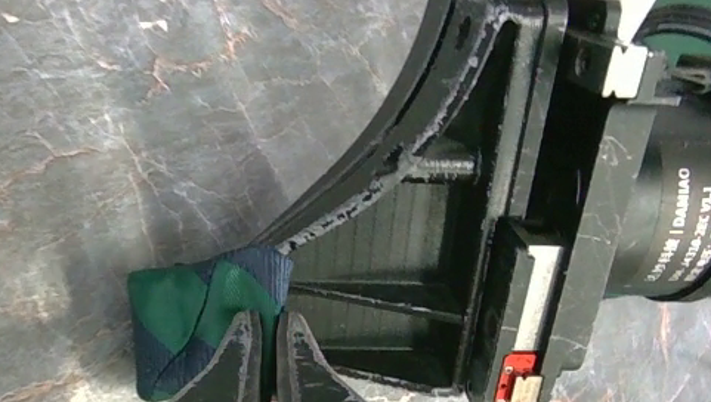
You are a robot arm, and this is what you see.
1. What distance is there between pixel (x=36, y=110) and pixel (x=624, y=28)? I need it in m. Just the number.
0.146
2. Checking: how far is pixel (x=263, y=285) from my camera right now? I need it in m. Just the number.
0.144
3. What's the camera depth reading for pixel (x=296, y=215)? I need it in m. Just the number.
0.171
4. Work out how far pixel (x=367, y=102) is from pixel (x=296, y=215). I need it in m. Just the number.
0.105
